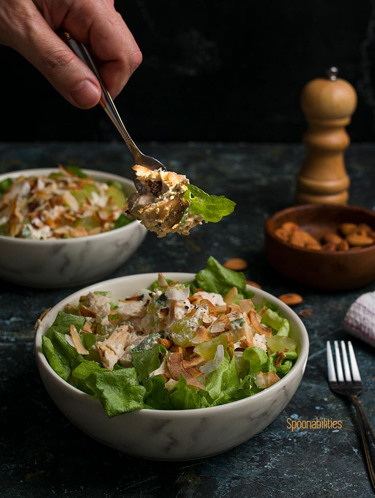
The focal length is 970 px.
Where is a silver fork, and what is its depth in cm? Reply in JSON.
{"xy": [113, 109], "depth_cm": 70.9}
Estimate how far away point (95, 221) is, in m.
0.84
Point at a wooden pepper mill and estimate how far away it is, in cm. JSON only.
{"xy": [325, 140], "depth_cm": 94.8}
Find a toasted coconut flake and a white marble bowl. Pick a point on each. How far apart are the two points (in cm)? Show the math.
Toasted coconut flake: pixel (179, 367), depth ≈ 60.9 cm
White marble bowl: pixel (171, 423), depth ≈ 56.9 cm
Gap in the image plane ≈ 2.8 cm
Depth gap = 60.9 - 56.9 = 4.0 cm
Total distance = √(gap in the image plane² + depth gap²) = √(2.8² + 4.0²) = 4.9 cm
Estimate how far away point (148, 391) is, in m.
0.59
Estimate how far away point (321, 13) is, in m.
1.21
